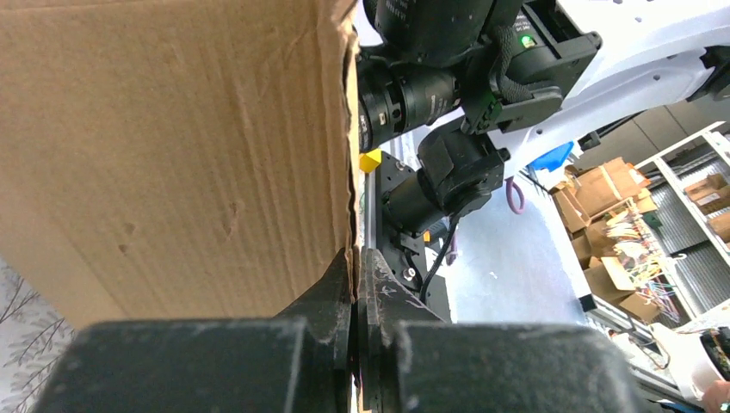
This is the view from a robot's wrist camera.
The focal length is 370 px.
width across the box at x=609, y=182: 50 cm
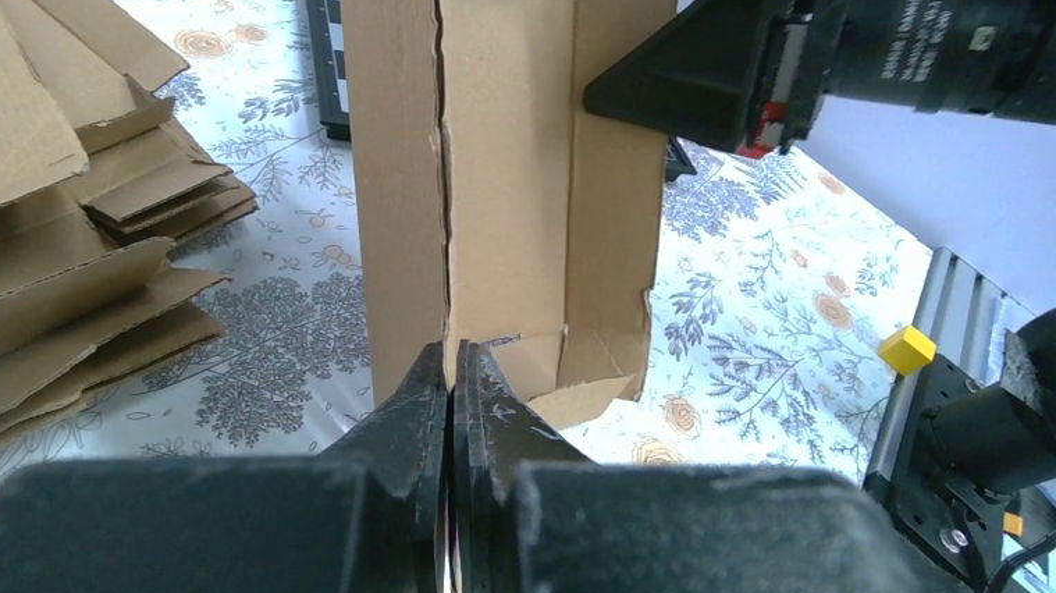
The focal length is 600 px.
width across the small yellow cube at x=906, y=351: 4 cm
